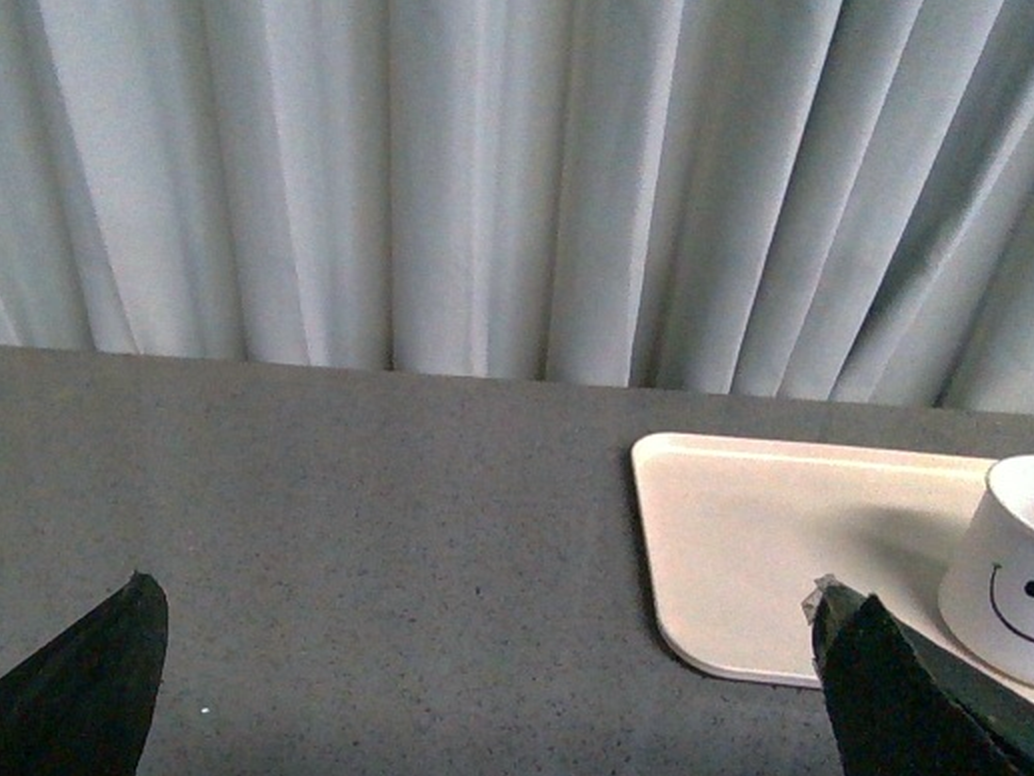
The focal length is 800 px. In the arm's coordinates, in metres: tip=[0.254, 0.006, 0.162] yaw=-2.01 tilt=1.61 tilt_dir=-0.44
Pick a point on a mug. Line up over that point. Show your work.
Mug: at (997, 587)
Where the gripper would land: below the image
Offset right in the image ≈ 0.278 m
Offset up in the image ≈ 0.224 m
Image right, in the arm's axes = (cos(yaw), sin(yaw)) = (cos(-2.01), sin(-2.01)) = (-0.425, -0.905)
Image up, in the arm's axes = (-sin(yaw), cos(yaw)) = (0.905, -0.425)
Move = offset right × image right + offset up × image up = 0.278 × (-0.425, -0.905) + 0.224 × (0.905, -0.425) = (0.085, -0.347) m
Target = tip + move = (0.254, 0.006) + (0.085, -0.347) = (0.339, -0.341) m
Distance to move = √(0.085² + (-0.347)²) = 0.357 m
Already lined up (within 0.02 m)? 0.357 ≥ 0.02, so no
